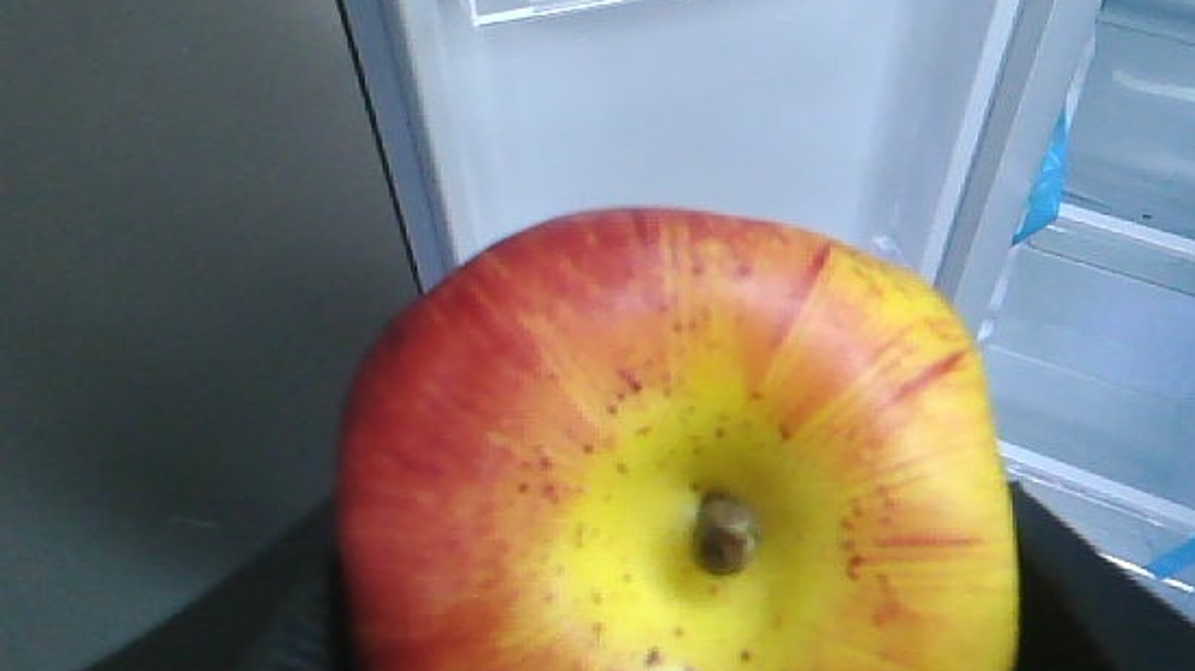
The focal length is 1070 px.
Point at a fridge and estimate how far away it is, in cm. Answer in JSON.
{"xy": [1046, 48], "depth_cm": 65.6}
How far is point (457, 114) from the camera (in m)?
0.50
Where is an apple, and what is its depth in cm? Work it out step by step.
Pixel: (678, 524)
Opposite edges: (340, 524), (1011, 524)
Apparent size = 1011 - 340 = 671 px
True size ~ 6.0 cm
Distance = focal length * true size / apparent size = 1070 * 6.0 / 671 = 9.6 cm
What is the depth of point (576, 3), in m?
0.43
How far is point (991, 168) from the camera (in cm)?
71.4
